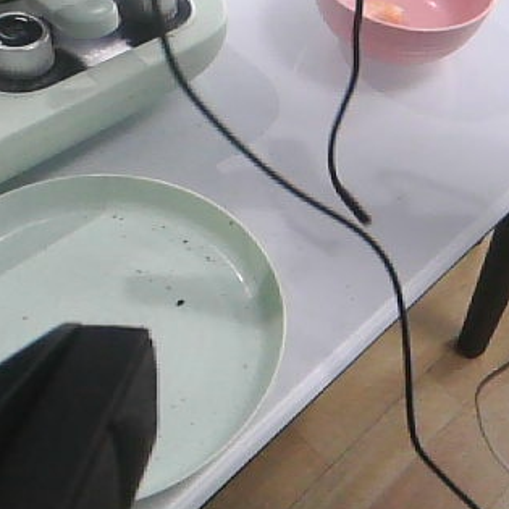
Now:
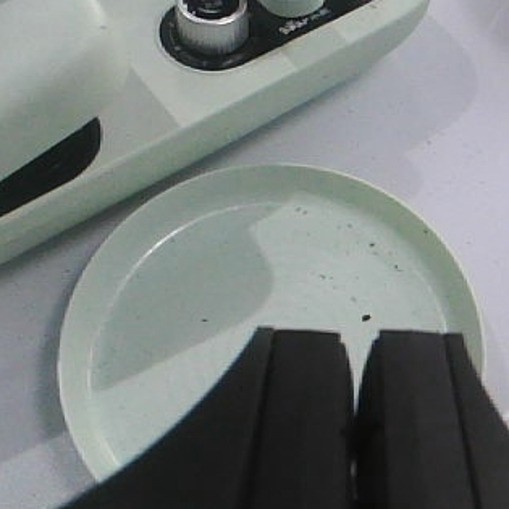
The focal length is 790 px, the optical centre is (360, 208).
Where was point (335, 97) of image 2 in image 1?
[148, 121]
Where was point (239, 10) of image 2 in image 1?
[42, 38]
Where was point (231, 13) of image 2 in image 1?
[34, 41]
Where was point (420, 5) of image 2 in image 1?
[217, 34]
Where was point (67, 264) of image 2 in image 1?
out of view
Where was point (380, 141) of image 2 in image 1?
[192, 156]
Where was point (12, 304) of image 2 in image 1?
out of view
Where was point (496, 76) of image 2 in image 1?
[296, 97]
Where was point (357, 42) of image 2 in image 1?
[158, 65]
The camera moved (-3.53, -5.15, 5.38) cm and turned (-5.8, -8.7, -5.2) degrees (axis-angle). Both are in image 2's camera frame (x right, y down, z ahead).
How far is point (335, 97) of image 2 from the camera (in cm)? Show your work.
Match in image 1: (148, 121)
Lens distortion: small
Corrected for the turn = (148, 121) rotated by (5.8, 8.7, 5.2) degrees = (282, 29)
Disparity in y = 29 - 97 = -68 px
Pixels from centre = 29 - 208 = -179 px
Depth = (focal length × move down - pixels from centre × move ahead) / disparity = (790 × (-5.15) - (-179) × 5.38) / (-68) = (-4068.5 - (-963.02)) / (-68) = -3105.48 / (-68) = 45.7 cm
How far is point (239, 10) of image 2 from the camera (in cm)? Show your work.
Match in image 1: (42, 38)
Lens distortion: small
Corrected for the turn = (42, 38) rotated by (5.8, 8.7, 5.2) degrees = (187, -60)
Disparity in y = -60 - 10 = -70 px
Pixels from centre = -60 - 208 = -268 px
Depth = (focal length × move down - pixels from centre × move ahead) / disparity = (790 × (-5.15) - (-268) × 5.38) / (-70) = (-4068.5 - (-1441.84)) / (-70) = -2626.66 / (-70) = 37.5 cm
